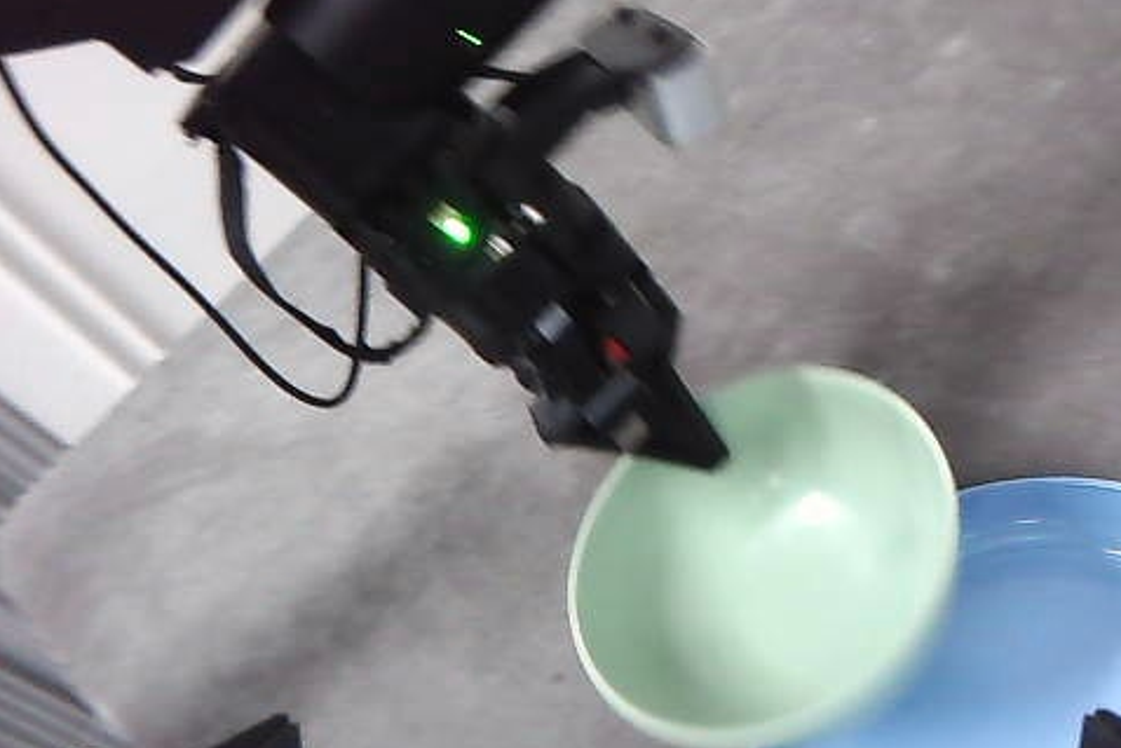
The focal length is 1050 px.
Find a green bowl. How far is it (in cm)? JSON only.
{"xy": [751, 601], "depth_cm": 40.4}
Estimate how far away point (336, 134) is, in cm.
29.4
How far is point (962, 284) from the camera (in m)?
0.511
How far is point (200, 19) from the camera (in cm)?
28.4
